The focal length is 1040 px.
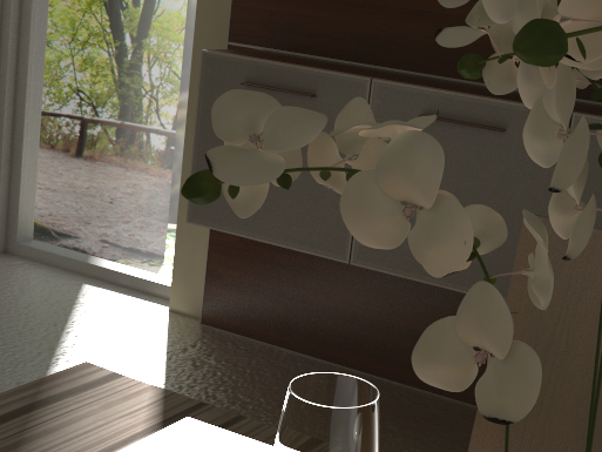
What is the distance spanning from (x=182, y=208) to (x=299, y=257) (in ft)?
1.81

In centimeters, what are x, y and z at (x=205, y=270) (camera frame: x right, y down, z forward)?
(-34, 16, 388)

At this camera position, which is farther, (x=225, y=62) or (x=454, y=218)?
(x=225, y=62)

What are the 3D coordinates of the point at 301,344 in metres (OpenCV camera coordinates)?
(0.00, 0.42, 3.71)

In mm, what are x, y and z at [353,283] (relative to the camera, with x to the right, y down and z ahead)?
(181, 196, 3566)

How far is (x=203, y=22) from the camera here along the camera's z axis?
12.4 ft

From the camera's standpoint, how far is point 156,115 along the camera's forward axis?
13.5 feet

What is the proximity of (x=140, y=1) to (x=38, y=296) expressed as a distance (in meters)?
1.19

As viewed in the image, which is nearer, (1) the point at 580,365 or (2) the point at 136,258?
(1) the point at 580,365

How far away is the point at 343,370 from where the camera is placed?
3608 mm

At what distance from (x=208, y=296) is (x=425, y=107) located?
131cm

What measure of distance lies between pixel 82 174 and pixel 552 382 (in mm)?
3241

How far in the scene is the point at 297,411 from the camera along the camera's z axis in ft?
2.28

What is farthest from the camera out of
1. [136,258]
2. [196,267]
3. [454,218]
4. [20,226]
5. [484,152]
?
[20,226]

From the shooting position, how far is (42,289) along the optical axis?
4163 mm

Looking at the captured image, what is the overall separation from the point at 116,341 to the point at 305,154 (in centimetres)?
102

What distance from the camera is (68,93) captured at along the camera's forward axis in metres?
4.32

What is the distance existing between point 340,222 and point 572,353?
1820 millimetres

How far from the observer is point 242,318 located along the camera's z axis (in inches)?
151

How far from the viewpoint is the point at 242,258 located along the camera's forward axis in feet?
12.4

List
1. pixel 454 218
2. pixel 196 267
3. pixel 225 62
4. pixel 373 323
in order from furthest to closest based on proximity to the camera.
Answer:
pixel 196 267, pixel 373 323, pixel 225 62, pixel 454 218

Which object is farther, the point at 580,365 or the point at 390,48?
the point at 390,48

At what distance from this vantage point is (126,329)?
381 centimetres
